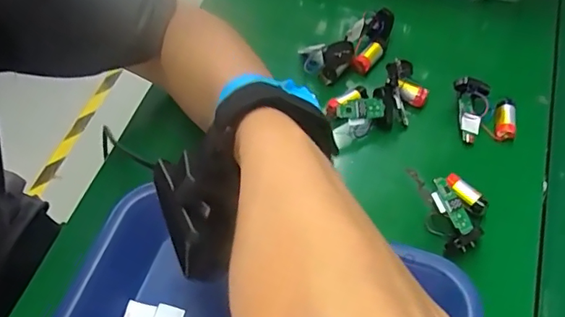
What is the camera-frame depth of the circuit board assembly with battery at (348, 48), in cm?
44.2
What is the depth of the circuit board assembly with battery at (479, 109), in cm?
41.3
